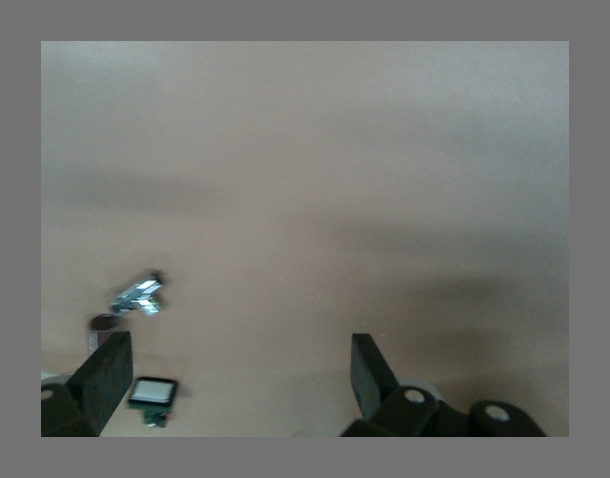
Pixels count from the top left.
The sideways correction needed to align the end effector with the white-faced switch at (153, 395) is 11.5 cm left.
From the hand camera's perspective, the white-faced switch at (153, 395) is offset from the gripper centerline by 16.3 cm down.
